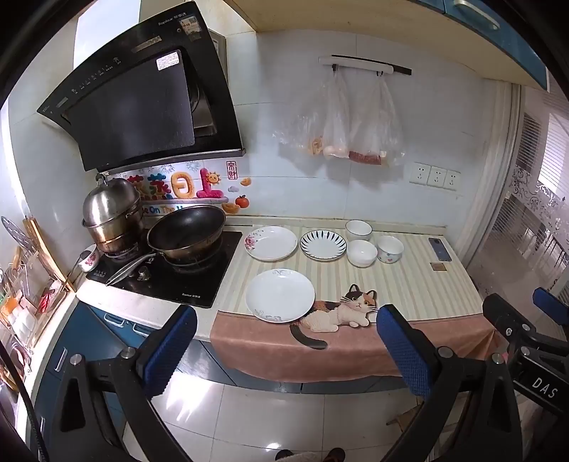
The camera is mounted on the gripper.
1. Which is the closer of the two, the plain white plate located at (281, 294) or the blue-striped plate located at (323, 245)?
plain white plate
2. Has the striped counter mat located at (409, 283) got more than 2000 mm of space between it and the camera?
Nope
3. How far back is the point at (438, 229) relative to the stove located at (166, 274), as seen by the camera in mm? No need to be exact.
143
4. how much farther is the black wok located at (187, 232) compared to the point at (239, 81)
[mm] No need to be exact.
195
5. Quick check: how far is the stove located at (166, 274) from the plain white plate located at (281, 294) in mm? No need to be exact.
436
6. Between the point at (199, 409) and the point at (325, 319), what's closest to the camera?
point at (325, 319)
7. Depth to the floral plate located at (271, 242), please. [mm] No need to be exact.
870
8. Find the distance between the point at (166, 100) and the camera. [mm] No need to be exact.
456
